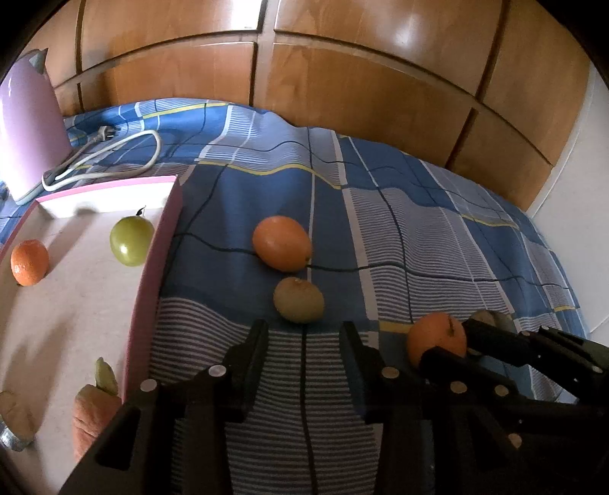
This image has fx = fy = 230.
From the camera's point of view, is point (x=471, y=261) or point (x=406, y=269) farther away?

Point (x=471, y=261).

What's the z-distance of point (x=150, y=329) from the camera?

0.102 m.

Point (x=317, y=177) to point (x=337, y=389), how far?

0.191 m.

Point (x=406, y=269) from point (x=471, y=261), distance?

0.105 m.

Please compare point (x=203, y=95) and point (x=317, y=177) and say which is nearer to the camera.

Point (x=317, y=177).

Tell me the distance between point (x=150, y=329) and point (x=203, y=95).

0.369 m.

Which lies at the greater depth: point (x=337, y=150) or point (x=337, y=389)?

Point (x=337, y=150).

